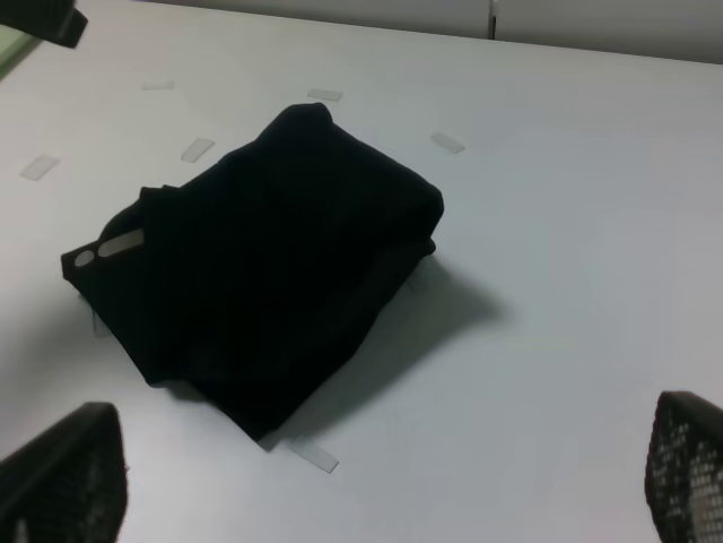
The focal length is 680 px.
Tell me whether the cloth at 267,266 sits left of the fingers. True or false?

true

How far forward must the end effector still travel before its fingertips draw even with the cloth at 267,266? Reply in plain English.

The approach-axis offset between the TCP and the cloth at 267,266 is 0.322 m.

